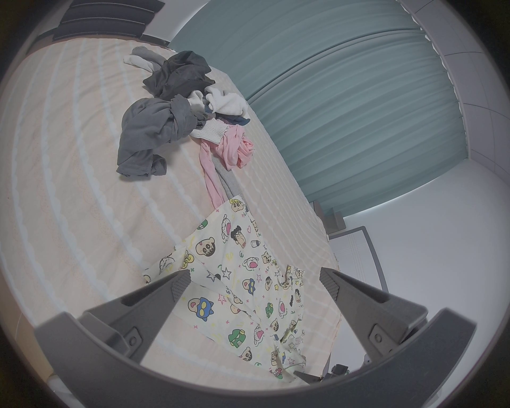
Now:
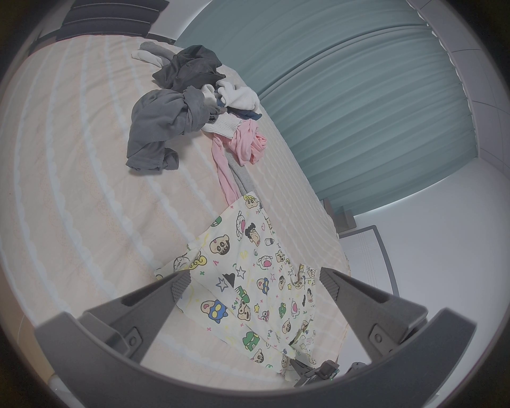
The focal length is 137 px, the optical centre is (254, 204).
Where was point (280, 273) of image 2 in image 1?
[266, 274]
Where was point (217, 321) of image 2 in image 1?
[204, 319]
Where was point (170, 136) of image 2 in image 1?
[157, 145]
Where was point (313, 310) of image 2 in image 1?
[302, 310]
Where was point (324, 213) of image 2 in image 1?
[314, 215]
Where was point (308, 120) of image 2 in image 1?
[298, 123]
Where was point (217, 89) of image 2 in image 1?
[205, 95]
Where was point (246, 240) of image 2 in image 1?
[231, 242]
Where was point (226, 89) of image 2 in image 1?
[214, 95]
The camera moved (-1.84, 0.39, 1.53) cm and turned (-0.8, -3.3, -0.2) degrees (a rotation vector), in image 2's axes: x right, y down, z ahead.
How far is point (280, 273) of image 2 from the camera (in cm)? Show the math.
In image 1: (266, 274)
Lens distortion: too large to triangulate
Depth ≈ 39.3 cm
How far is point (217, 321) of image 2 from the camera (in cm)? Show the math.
In image 1: (204, 319)
Lens distortion: too large to triangulate
Depth ≈ 19.8 cm
